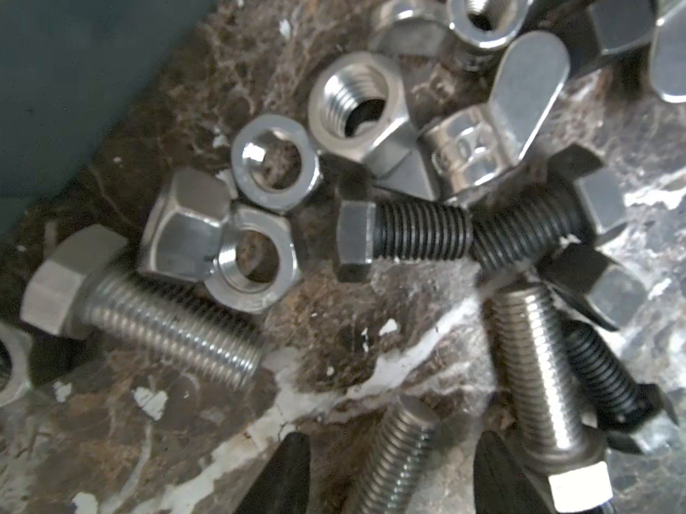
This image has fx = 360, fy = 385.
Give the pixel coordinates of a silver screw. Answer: (390, 484)
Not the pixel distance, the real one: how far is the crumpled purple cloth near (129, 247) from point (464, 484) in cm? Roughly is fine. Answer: I can't find the crumpled purple cloth in this picture.
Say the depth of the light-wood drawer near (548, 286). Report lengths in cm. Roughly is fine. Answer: I can't spot any light-wood drawer.
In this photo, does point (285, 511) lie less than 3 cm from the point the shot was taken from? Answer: No
